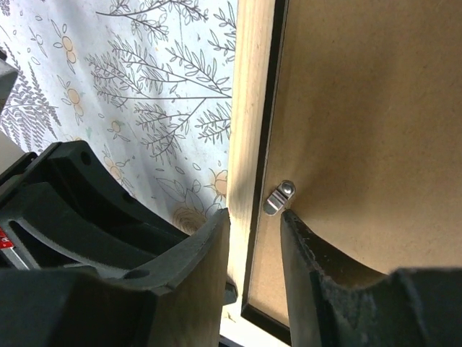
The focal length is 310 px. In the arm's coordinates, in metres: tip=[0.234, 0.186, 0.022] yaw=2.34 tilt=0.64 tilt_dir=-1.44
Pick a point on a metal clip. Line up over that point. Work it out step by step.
Metal clip: pixel (281, 194)
Where the gripper would land: (265, 204)
Gap right in the picture ≈ 0.008 m
Gap up in the picture ≈ 0.007 m
Picture right, in the arm's axes = (cos(yaw), sin(yaw)) = (cos(2.34), sin(2.34)) = (-0.696, 0.718)
Picture up, in the arm's axes = (-sin(yaw), cos(yaw)) = (-0.718, -0.696)
Move = gap right * picture right + gap up * picture up = 0.008 * (-0.696, 0.718) + 0.007 * (-0.718, -0.696) = (-0.011, 0.001) m
New position = tip + move = (0.234, 0.186) + (-0.011, 0.001) = (0.223, 0.187) m
Length of the move = sqrt((-0.011)^2 + 0.001^2) = 0.011 m
Already lined up (within 0.02 m)? 0.011 < 0.02, so yes
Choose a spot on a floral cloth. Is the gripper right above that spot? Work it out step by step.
Floral cloth: pixel (122, 61)
Where the gripper would land: (265, 204)
Gap right in the picture ≈ -0.100 m
Gap up in the picture ≈ 0.059 m
Picture right, in the arm's axes = (cos(yaw), sin(yaw)) = (cos(2.34), sin(2.34)) = (-0.696, 0.718)
Picture up, in the arm's axes = (-sin(yaw), cos(yaw)) = (-0.718, -0.696)
Move = gap right * picture right + gap up * picture up = -0.100 * (-0.696, 0.718) + 0.059 * (-0.718, -0.696) = (0.027, -0.113) m
New position = tip + move = (0.234, 0.186) + (0.027, -0.113) = (0.261, 0.073) m
Length of the move = sqrt(0.027^2 + (-0.113)^2) = 0.116 m
Lined up (within 0.02 m)? 0.116 >= 0.02, so no
